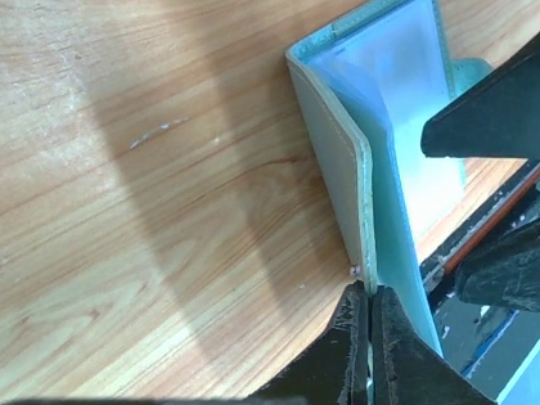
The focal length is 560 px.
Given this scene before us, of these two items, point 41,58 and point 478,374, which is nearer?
point 41,58

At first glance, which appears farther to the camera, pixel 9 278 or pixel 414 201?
pixel 414 201

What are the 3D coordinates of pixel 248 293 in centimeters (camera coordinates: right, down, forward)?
(-0.7, 3.2, 19.8)

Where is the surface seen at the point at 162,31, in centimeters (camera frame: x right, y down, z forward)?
(-2.8, -4.6, 15.9)

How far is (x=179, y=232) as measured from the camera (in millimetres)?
176

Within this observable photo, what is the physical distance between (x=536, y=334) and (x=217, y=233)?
0.295m

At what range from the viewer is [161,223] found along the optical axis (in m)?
0.171

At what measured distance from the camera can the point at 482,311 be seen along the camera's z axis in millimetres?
317

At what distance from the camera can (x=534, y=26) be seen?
28.2 centimetres

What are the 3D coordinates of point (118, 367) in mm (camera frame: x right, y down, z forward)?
(-44, 49, 173)

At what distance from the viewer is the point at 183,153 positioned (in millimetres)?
171

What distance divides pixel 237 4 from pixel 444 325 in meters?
0.203

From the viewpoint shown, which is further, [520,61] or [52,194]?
[520,61]

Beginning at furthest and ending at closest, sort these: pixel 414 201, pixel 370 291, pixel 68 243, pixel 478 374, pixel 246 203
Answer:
pixel 478 374, pixel 414 201, pixel 246 203, pixel 68 243, pixel 370 291

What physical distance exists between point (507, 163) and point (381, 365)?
24.3 cm

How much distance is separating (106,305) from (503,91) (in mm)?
140

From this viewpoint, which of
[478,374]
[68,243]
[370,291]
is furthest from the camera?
[478,374]

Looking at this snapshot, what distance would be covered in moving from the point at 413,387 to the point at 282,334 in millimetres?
137

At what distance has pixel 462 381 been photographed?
8.1cm

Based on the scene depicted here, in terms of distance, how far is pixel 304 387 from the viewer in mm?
81

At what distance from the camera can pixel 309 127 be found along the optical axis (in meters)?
0.194

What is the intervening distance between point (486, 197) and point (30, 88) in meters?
0.228

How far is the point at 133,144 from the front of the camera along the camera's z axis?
0.528 ft
